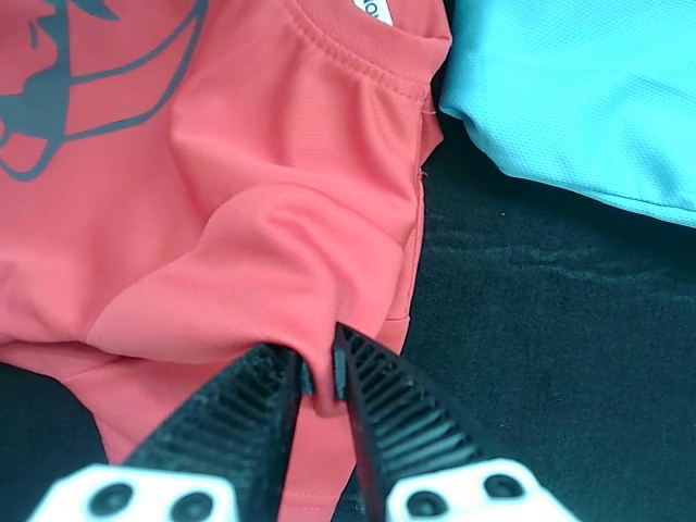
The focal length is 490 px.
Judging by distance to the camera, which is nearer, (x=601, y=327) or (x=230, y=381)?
(x=230, y=381)

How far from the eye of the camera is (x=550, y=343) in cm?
21.8

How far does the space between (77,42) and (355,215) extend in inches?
4.81

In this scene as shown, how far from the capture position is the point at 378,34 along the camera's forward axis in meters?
0.157

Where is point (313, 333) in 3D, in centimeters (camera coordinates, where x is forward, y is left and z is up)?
(12.6, 0.7, -2.0)

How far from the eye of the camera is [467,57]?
0.595ft

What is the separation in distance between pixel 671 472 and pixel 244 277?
223mm

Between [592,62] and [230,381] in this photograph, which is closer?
[230,381]

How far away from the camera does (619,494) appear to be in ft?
0.747

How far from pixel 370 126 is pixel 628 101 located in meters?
0.101

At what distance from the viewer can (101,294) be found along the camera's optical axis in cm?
18.0

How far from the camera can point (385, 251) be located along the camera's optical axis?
15.5 cm

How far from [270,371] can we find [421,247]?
11.5 centimetres

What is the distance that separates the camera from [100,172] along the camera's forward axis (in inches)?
7.24

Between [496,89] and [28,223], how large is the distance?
178mm

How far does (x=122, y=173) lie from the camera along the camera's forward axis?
0.183 metres

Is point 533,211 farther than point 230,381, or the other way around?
point 533,211

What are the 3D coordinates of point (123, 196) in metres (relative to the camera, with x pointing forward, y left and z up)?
(0.183, 0.081, 0.021)

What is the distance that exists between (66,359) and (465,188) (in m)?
0.173

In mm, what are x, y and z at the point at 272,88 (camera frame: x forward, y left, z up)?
(162, 23, 54)

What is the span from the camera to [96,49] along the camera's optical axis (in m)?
0.180
